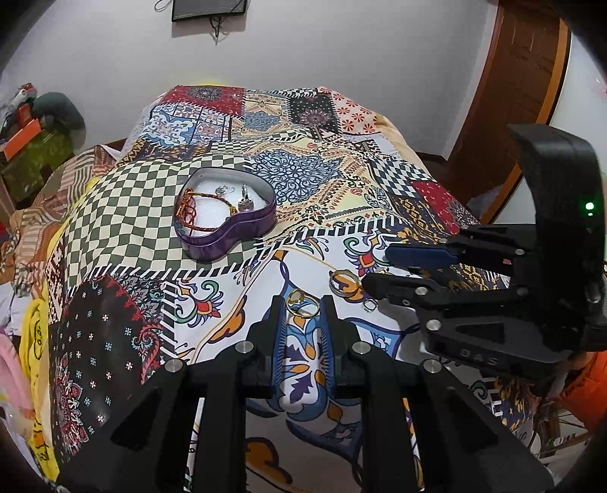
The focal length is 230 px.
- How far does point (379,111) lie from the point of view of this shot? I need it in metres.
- 1.439 metres
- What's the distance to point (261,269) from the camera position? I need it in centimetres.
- 17.7 centimetres
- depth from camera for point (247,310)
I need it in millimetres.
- 147 millimetres
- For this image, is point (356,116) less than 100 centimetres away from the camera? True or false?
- true
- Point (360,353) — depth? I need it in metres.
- 0.074 metres
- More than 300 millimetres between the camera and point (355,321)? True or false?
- false
